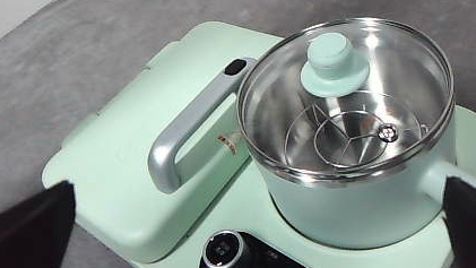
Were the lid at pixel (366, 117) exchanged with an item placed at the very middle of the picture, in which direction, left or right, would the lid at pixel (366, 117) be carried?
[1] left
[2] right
[1] left
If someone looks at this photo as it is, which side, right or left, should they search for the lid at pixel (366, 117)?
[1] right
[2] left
[1] right
